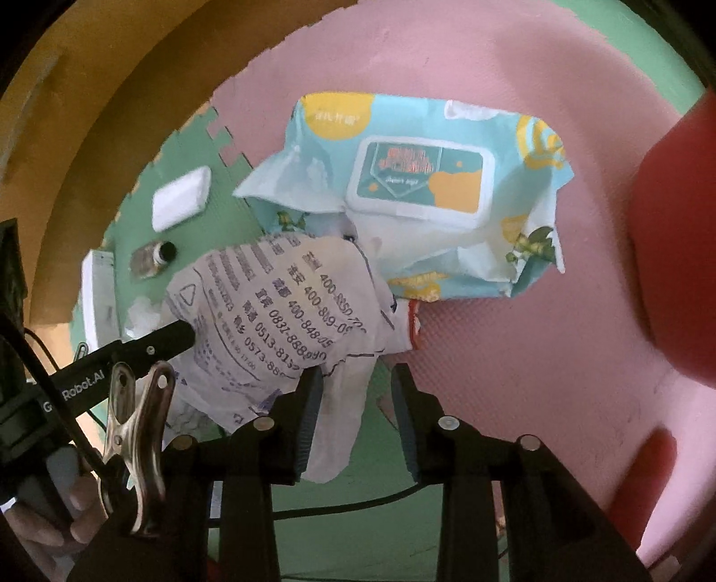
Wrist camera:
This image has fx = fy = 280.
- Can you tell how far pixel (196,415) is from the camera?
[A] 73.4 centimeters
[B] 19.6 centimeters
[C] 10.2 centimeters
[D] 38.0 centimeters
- [B]
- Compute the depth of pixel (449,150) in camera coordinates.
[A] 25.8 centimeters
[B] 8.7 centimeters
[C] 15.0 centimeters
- [C]
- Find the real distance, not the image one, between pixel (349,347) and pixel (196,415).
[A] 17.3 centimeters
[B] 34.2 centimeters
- [A]
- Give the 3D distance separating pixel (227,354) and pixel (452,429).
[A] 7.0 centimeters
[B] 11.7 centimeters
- [B]
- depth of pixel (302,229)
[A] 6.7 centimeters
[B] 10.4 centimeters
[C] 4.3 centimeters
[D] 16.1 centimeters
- [D]
